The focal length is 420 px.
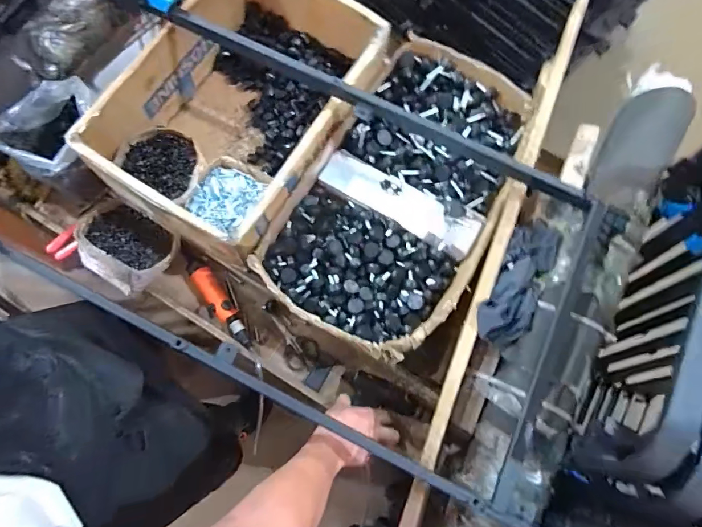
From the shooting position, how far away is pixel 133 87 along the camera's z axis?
0.741 meters

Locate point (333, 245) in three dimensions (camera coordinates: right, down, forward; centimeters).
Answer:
(-3.4, -3.3, 76.5)

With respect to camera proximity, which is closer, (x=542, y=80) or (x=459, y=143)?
(x=459, y=143)

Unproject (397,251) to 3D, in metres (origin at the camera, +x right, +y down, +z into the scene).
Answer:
(0.083, -0.022, 0.775)

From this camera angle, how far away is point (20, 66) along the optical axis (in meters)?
0.690

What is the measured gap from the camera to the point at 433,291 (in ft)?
2.479

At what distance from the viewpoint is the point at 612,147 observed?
0.817 metres

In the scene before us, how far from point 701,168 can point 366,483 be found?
120.7 centimetres

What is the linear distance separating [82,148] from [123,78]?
150mm

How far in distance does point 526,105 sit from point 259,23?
0.580 m

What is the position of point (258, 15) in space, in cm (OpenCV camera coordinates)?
(-20.2, -53.3, 88.8)

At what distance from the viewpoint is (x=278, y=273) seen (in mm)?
748

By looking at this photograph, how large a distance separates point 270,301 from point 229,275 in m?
0.098

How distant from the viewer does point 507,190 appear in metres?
0.749

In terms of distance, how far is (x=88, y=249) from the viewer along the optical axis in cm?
72.7

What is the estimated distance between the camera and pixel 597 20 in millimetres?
1142

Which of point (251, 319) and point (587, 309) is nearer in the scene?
point (587, 309)

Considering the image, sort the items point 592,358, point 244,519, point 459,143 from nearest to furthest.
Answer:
point 244,519, point 592,358, point 459,143

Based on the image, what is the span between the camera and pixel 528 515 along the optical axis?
0.546 meters

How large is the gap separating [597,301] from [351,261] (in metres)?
0.392

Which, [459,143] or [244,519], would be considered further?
[459,143]

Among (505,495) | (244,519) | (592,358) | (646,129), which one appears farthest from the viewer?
(646,129)

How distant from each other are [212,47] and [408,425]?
88.0 centimetres
